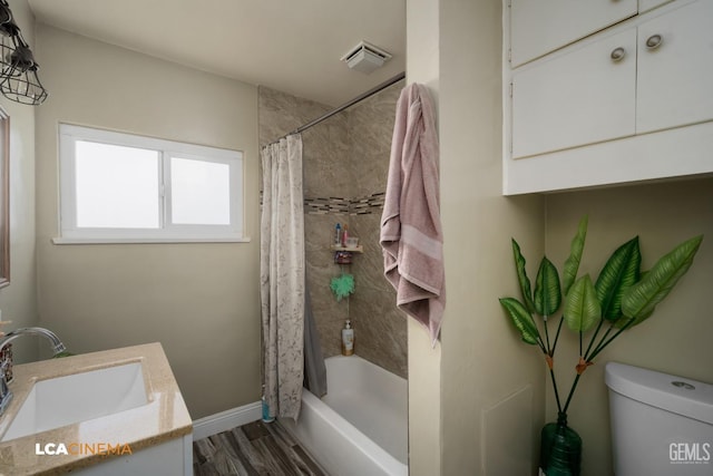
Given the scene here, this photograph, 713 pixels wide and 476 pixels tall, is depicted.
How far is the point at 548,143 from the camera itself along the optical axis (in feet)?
3.70

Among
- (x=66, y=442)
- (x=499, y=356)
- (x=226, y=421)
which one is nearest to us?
(x=66, y=442)

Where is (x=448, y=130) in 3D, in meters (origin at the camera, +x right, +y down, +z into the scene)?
(0.32, -0.37, 1.06)

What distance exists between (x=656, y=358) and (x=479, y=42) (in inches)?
55.1

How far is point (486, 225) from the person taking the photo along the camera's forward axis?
1.21 m

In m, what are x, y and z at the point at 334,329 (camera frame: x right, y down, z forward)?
(-0.18, 0.78, 2.59)

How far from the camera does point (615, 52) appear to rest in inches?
38.0

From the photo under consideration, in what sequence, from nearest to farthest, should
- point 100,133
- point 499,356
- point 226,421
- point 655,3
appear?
point 655,3, point 499,356, point 100,133, point 226,421

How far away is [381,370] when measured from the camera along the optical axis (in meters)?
2.35

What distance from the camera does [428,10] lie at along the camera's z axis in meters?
1.04

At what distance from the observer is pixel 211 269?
2053 mm

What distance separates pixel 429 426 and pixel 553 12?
5.05 ft

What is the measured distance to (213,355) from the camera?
207 centimetres

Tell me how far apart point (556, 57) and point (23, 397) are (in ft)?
6.94

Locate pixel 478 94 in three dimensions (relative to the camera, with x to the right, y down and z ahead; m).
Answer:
(0.46, -0.55, 1.16)

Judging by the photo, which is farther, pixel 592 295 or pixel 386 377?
pixel 386 377

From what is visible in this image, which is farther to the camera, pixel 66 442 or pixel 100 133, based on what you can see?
pixel 100 133

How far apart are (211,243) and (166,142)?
0.69 metres

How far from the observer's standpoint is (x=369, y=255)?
2455mm

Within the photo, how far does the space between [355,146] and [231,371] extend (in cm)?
198

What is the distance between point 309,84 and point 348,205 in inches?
38.5

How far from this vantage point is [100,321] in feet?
5.65

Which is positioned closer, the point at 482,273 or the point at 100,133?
the point at 482,273
